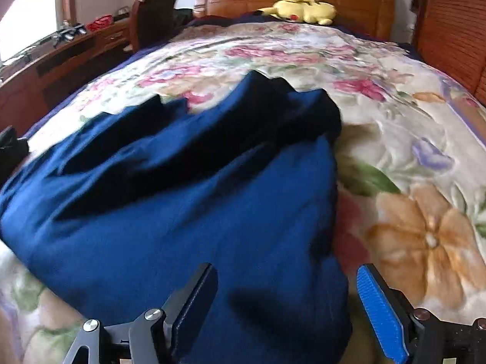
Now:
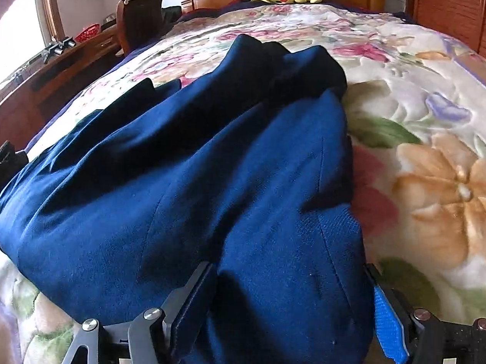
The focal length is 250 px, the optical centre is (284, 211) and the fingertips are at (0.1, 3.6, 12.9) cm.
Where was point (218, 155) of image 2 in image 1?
[222, 191]
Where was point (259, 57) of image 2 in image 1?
[265, 94]
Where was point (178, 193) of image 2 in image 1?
[185, 220]
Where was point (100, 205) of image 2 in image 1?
[114, 220]
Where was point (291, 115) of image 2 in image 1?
[288, 158]
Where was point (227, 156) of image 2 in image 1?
[231, 192]
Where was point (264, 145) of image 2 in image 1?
[263, 186]
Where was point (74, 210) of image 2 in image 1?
[88, 221]
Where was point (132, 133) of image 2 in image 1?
[145, 156]
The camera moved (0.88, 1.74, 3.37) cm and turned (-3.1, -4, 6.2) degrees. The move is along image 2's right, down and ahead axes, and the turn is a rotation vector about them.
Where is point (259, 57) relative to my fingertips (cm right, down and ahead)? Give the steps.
Same point in image 1: (265, 94)
Lens distortion: too large to triangulate
Estimated depth ≈ 21.7 cm
Right of the camera ≈ -2.6 cm
Down from the camera ≈ -15.7 cm
From the fingertips = (right, down, depth) - fingertips = (-2.6, -15.7, 21.7) - (0.1, 3.6, 12.9) = (-2.7, -19.3, 8.8) cm
Is that point where the fingertips would close? no
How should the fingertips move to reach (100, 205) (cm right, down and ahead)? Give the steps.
Same point in image 1: (114, 220)
Lens distortion: too large to triangulate
Estimated depth ≈ 15.3 cm
Right of the camera ≈ -14.2 cm
Down from the camera ≈ -0.5 cm
From the fingertips = (right, down, depth) - fingertips = (-14.2, -0.5, 15.3) - (0.1, 3.6, 12.9) = (-14.3, -4.1, 2.4) cm
Is that point where the fingertips would close? no
